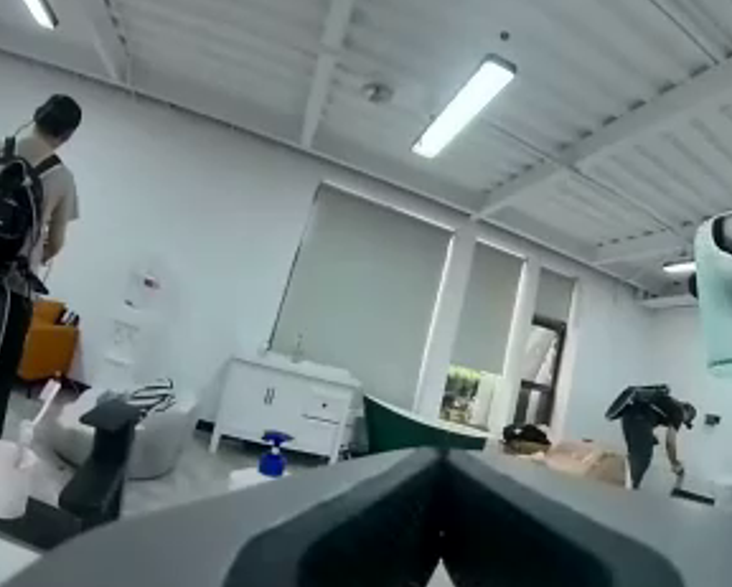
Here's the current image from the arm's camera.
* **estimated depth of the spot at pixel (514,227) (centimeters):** 393
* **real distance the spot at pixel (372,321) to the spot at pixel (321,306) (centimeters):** 52
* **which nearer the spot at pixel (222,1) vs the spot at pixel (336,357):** spot at pixel (222,1)
